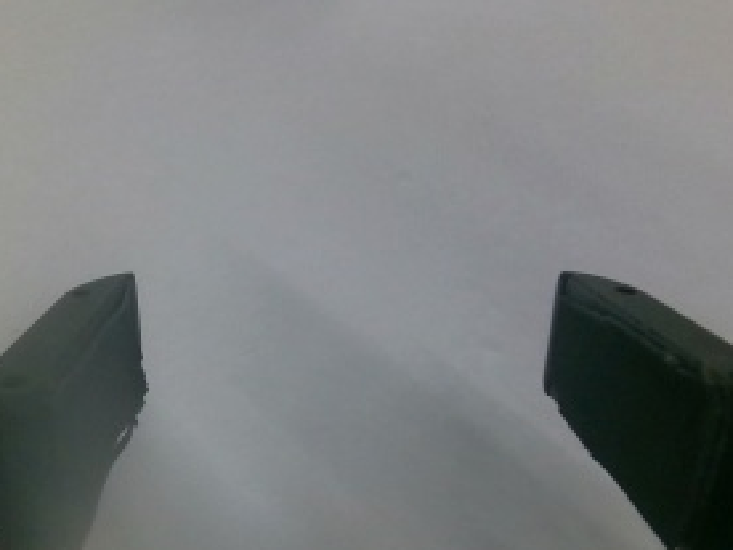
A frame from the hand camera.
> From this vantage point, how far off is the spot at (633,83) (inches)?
It's 7.0 in away.
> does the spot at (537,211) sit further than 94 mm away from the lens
yes
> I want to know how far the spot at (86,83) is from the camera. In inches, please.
6.8 in.
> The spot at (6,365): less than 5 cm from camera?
no
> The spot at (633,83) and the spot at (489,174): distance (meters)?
Estimated: 0.053 m.
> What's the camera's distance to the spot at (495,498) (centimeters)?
The camera is 12.7 cm from the spot at (495,498).
